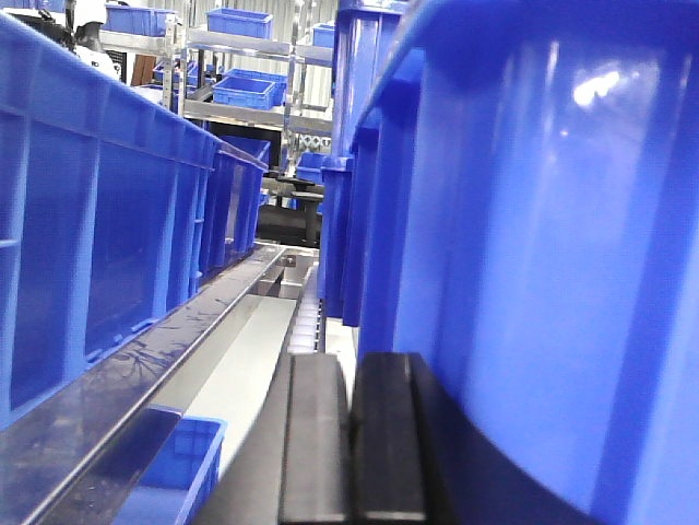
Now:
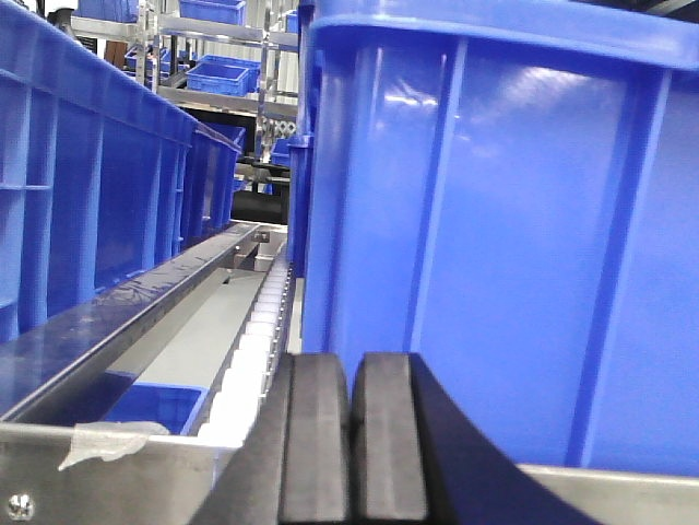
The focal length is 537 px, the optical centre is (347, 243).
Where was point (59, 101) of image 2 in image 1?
[35, 125]
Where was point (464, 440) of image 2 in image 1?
on the gripper
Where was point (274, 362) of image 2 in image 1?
hidden
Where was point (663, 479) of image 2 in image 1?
out of view
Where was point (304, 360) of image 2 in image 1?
on the gripper
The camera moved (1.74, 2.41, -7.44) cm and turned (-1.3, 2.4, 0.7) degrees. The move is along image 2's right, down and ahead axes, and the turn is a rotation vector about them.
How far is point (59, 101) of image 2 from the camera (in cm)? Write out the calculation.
In image 1: (35, 125)
Lens distortion: small
With the camera's turn undone = (35, 125) rotated by (1.3, -2.4, -0.7) degrees = (1, 113)
Parallax in x = 1 - 59 = -58 px
Pixels from centre = 1 - 347 = -346 px
Depth = (focal length · move right - pixels from centre · move ahead) / parallax = (537 · 1.74 - (-346) · (-7.44)) / (-58) = (934.38 - 2574.24) / (-58) = -1639.86 / (-58) = 28.3 cm
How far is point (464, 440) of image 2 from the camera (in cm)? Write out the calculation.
In image 1: it moves with the camera, so can't triangulate
Depth by eye ≈ 8.1 cm
